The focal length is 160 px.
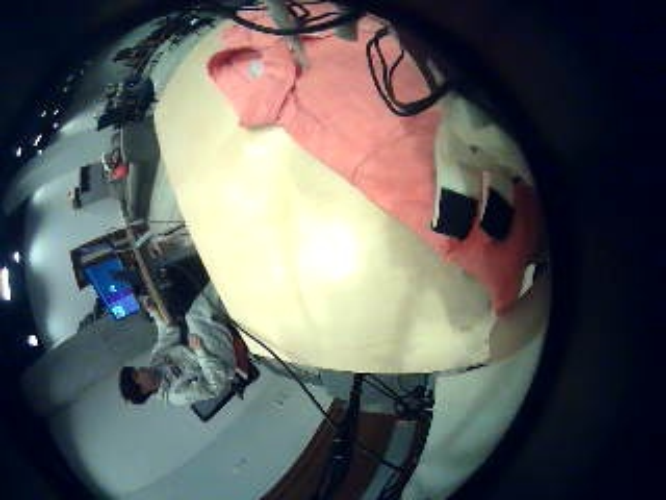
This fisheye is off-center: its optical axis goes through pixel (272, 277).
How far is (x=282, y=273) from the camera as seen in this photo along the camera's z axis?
0.204 metres

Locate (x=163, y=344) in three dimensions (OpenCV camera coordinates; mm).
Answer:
(-818, 509, 964)

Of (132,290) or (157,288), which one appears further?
(132,290)

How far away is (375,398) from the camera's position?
0.336 m

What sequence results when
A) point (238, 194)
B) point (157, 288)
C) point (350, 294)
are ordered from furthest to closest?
point (157, 288), point (238, 194), point (350, 294)

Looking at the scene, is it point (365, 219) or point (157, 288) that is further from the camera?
point (157, 288)

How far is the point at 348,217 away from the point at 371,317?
10.9 cm

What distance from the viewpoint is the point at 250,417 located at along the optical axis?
127.8 centimetres

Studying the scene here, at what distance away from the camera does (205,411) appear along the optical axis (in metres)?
0.967

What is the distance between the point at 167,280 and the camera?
1773mm

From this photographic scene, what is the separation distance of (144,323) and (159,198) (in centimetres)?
209.5

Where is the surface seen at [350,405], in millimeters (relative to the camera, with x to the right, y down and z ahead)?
(109, 179, 162)

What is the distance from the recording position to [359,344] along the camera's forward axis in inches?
6.80

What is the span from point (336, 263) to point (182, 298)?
6.316ft

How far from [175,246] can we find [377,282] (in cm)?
268.4

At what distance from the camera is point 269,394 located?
153.9 cm

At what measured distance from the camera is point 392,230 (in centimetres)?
10.9

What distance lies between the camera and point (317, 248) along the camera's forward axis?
160mm

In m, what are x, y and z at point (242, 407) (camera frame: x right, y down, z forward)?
(-0.345, 1.509, 1.454)

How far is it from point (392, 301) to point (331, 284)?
66mm

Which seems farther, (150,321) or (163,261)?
(150,321)

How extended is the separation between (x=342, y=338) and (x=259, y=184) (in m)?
0.219

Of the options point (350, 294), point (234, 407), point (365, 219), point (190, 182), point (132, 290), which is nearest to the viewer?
point (365, 219)
